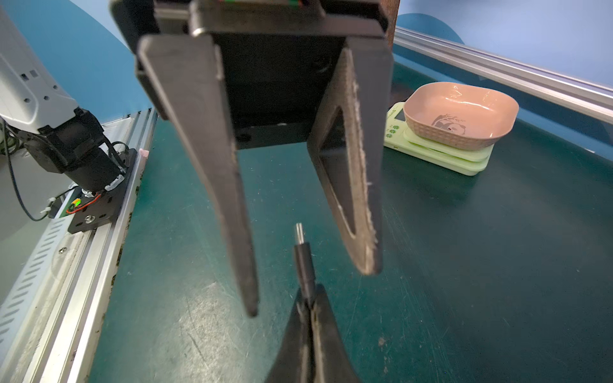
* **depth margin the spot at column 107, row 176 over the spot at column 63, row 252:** 64mm
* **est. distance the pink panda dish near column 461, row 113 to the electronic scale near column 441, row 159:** 111mm
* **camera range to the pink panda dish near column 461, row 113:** 381mm
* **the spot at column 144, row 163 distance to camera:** 480mm
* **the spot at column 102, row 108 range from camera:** 615mm
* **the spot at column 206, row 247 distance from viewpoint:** 309mm
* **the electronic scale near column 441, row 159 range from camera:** 337mm
